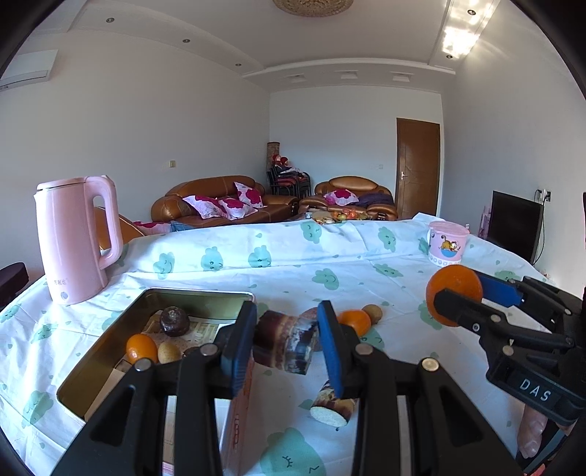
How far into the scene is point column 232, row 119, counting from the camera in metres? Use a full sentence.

In this image, the depth of point column 232, row 119 is roughly 3.19 m.

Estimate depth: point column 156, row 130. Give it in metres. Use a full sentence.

In camera coordinates, point column 156, row 130 has a depth of 2.01 m.

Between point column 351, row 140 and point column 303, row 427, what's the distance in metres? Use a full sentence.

The direct distance between point column 351, row 140 and point column 303, row 427 works out to 4.45 m.

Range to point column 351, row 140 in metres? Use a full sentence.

The camera sees point column 351, row 140 at a depth of 3.79 m.

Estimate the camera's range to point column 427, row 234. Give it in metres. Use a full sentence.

The image puts point column 427, row 234 at a depth of 0.49 m.

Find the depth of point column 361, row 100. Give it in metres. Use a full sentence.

The range from the camera to point column 361, row 100 is 3.46 m.

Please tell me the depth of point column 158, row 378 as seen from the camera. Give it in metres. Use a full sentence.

The camera is separated from point column 158, row 378 by 0.06 m.

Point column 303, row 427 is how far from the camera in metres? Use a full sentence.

Looking through the camera, point column 303, row 427 is about 0.14 m away.

